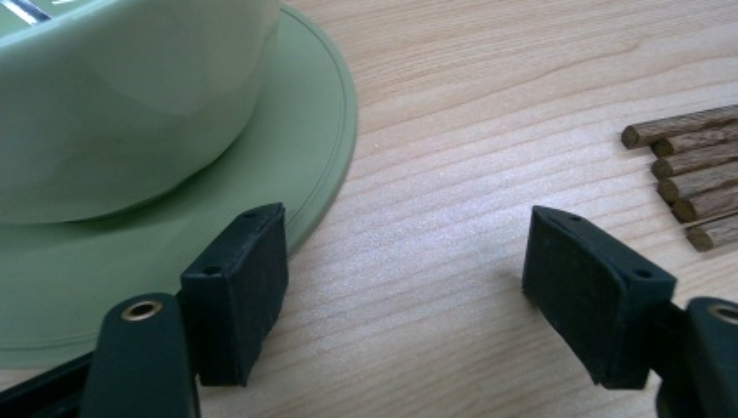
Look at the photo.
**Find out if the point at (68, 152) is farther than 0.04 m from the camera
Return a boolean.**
True

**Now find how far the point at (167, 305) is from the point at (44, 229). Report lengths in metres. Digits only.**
0.078

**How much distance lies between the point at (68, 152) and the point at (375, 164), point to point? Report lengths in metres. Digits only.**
0.080

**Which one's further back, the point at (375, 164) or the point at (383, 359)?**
point at (375, 164)

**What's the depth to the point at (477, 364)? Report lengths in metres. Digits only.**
0.095

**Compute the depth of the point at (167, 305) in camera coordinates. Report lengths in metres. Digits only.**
0.062

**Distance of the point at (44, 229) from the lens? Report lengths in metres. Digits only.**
0.109

